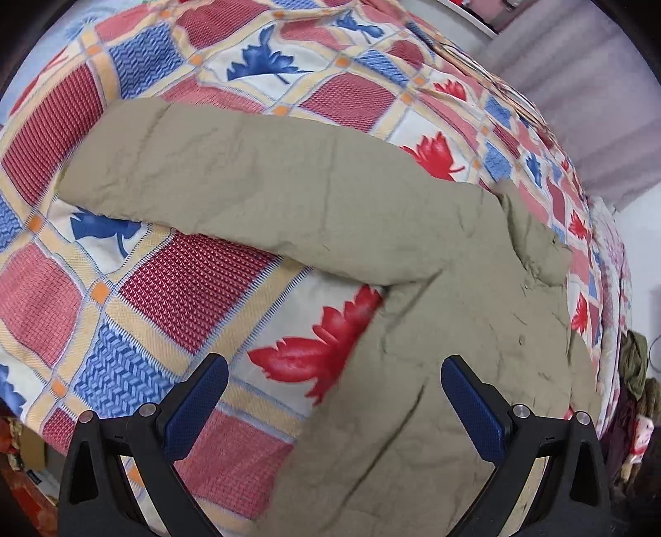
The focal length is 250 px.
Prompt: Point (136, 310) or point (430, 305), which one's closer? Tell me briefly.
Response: Point (136, 310), I think.

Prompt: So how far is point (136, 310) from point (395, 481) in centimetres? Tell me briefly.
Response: Somewhere around 27.9 cm.

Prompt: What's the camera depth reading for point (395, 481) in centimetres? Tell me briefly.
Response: 18.5 cm.

